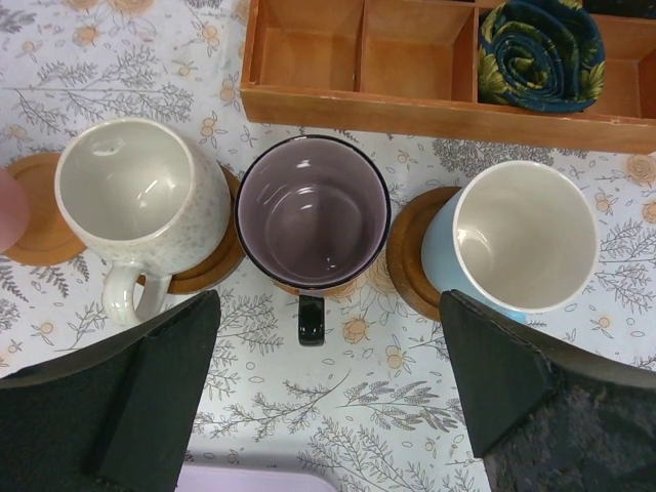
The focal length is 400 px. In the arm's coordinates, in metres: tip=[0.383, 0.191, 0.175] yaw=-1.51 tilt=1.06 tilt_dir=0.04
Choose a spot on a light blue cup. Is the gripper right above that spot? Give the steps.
Light blue cup: pixel (514, 241)
Going straight down, the gripper lands at: (326, 310)
Error right in the picture ≈ 0.133 m
Error up in the picture ≈ 0.050 m
Picture right, in the arm's axes = (cos(yaw), sin(yaw)) = (cos(-1.51), sin(-1.51)) = (0.061, -0.998)
Picture up, in the arm's axes = (-sin(yaw), cos(yaw)) = (0.998, 0.061)
Move = error right · picture right + error up · picture up = 0.133 · (0.061, -0.998) + 0.050 · (0.998, 0.061) = (0.058, -0.130) m
Goal = tip + move = (0.383, 0.191) + (0.058, -0.130) = (0.441, 0.061) m
Length of the move = √(0.058² + (-0.130)²) = 0.142 m
Lined up (within 0.02 m)? 0.142 ≥ 0.02, so no
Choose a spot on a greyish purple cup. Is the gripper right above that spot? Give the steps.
Greyish purple cup: pixel (313, 210)
Going straight down, the gripper lands at: (326, 310)
Error right in the picture ≈ -0.009 m
Error up in the picture ≈ 0.079 m
Picture right, in the arm's axes = (cos(yaw), sin(yaw)) = (cos(-1.51), sin(-1.51)) = (0.061, -0.998)
Picture up, in the arm's axes = (-sin(yaw), cos(yaw)) = (0.998, 0.061)
Move = error right · picture right + error up · picture up = -0.009 · (0.061, -0.998) + 0.079 · (0.998, 0.061) = (0.078, 0.014) m
Goal = tip + move = (0.383, 0.191) + (0.078, 0.014) = (0.461, 0.205) m
Length of the move = √(0.078² + 0.014²) = 0.079 m
Lined up (within 0.02 m)? 0.079 ≥ 0.02, so no
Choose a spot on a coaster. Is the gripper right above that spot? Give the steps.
Coaster: pixel (411, 282)
Going straight down, the gripper lands at: (326, 310)
Error right in the picture ≈ 0.067 m
Error up in the picture ≈ 0.024 m
Picture right, in the arm's axes = (cos(yaw), sin(yaw)) = (cos(-1.51), sin(-1.51)) = (0.061, -0.998)
Picture up, in the arm's axes = (-sin(yaw), cos(yaw)) = (0.998, 0.061)
Move = error right · picture right + error up · picture up = 0.067 · (0.061, -0.998) + 0.024 · (0.998, 0.061) = (0.028, -0.065) m
Goal = tip + move = (0.383, 0.191) + (0.028, -0.065) = (0.411, 0.126) m
Length of the move = √(0.028² + (-0.065)²) = 0.071 m
Lined up (within 0.02 m)? 0.071 ≥ 0.02, so no
